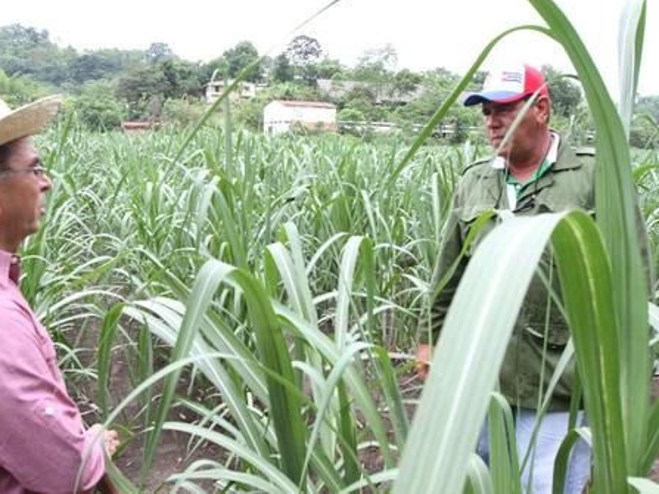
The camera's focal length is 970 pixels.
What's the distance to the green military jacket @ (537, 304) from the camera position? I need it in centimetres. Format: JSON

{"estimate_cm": 247.1}

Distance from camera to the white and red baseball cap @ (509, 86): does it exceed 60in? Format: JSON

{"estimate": true}

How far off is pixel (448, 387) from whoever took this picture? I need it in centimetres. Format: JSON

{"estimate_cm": 113.5}

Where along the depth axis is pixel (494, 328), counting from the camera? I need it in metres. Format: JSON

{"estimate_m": 1.138}

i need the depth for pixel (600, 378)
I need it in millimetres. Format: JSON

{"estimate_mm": 1386}

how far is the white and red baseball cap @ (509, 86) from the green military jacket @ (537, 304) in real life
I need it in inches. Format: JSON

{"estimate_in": 22.6}

